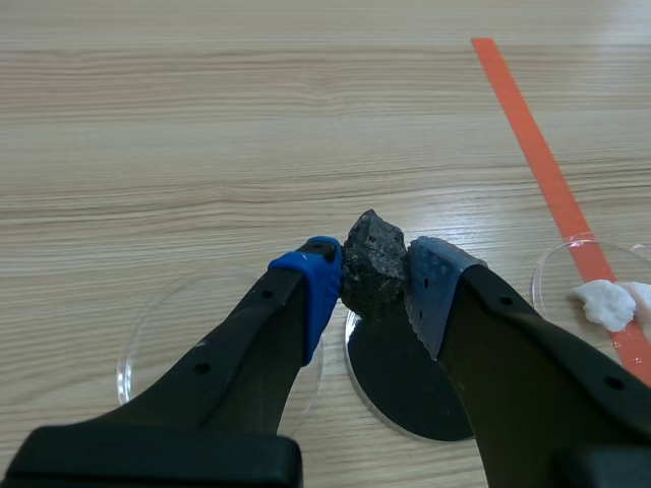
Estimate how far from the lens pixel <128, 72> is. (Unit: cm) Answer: 28.4
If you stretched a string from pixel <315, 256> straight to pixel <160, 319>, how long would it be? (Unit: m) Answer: 0.115
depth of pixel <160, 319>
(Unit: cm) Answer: 19.8
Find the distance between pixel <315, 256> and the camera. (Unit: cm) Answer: 12.1
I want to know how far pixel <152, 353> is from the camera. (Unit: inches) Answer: 7.5
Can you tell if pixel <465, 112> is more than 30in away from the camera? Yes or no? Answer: no
